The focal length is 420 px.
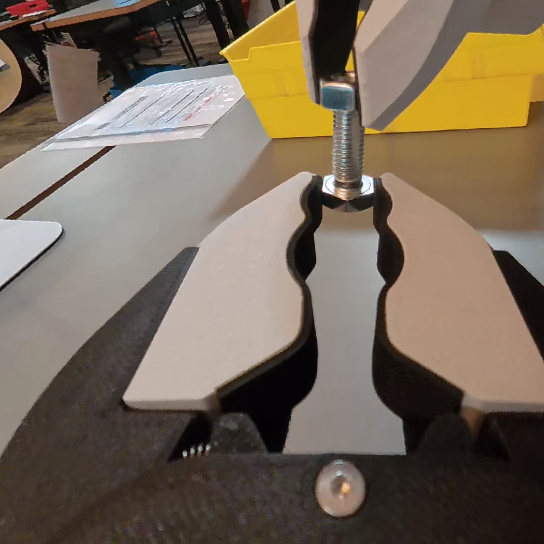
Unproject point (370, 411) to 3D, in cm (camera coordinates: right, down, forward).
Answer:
(5.0, 6.5, 20.9)

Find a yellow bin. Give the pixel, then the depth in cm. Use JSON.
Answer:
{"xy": [454, 94], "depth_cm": 32.1}

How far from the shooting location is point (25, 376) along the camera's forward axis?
0.317 meters

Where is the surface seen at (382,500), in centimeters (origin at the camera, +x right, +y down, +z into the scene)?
(1.4, 2.6, 5.2)

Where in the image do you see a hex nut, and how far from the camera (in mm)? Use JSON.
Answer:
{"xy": [338, 96], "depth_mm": 104}

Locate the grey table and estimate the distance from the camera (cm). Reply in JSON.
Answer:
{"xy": [120, 218], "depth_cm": 43.2}

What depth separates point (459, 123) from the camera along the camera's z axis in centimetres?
34.2

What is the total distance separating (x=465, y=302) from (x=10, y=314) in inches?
14.85

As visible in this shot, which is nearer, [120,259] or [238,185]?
[120,259]

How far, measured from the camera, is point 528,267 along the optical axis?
0.227 m

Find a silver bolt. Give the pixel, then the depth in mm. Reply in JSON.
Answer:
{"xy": [347, 148], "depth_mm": 117}

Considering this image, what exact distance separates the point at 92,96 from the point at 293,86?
2650mm

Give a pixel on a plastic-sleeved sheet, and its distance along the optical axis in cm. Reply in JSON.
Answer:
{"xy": [152, 111], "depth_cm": 65.5}

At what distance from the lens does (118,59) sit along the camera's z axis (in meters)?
2.388

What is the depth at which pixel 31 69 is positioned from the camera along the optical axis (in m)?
4.866

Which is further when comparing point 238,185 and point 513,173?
point 238,185

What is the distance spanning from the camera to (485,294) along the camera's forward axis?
7.7 centimetres

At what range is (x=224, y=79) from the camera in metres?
0.674

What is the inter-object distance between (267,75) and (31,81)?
16.363ft

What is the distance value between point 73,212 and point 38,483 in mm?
454

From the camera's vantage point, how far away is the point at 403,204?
102mm
